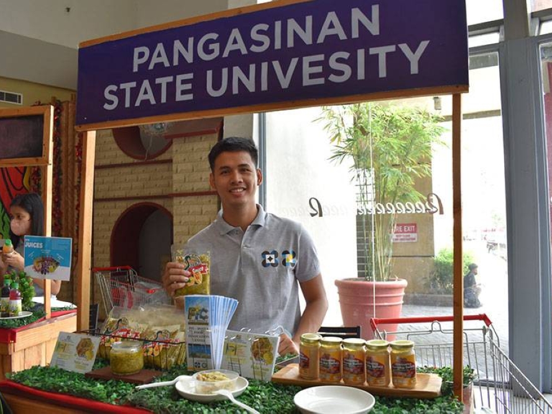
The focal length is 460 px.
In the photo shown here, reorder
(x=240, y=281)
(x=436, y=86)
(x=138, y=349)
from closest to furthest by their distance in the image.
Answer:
(x=436, y=86), (x=138, y=349), (x=240, y=281)

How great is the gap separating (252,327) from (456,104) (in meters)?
1.42

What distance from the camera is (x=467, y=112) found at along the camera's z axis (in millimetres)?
4523

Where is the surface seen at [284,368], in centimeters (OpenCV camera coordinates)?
(3, 59, 169)

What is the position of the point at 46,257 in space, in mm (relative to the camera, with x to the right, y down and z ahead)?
(-1336, 292, 2714)

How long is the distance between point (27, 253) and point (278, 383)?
6.22ft

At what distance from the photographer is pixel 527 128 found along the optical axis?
13.6 ft

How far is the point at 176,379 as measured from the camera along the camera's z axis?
63.1 inches

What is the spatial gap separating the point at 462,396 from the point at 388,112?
147 inches

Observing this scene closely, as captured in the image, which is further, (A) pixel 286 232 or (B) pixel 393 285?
(B) pixel 393 285

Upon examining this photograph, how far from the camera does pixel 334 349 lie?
156 centimetres

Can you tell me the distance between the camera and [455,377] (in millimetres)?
1482

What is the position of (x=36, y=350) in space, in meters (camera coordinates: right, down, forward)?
(-1.66, 0.99, 3.23)

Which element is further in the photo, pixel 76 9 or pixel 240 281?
pixel 76 9

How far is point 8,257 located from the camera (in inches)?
140

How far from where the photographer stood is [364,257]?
16.3 feet

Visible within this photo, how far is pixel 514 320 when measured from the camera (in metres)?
4.13

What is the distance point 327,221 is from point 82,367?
3.67 metres

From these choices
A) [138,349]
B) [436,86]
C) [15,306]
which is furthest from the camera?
[15,306]

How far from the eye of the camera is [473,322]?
4483mm

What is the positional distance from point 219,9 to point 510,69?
389 centimetres

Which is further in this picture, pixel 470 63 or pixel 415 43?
pixel 470 63

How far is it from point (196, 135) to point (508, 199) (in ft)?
12.4
